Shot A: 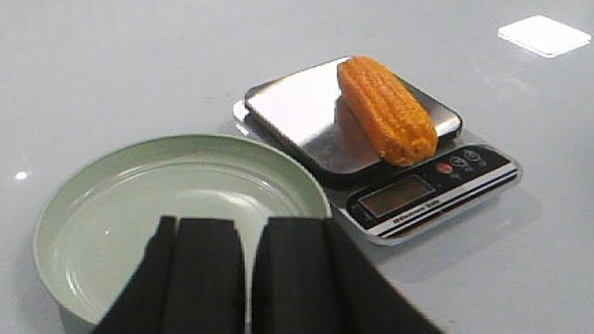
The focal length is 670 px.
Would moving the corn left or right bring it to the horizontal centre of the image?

Left.

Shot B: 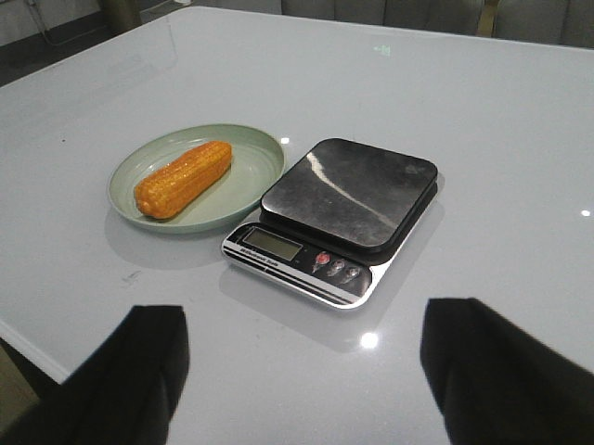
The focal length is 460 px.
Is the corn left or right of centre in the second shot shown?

Left.

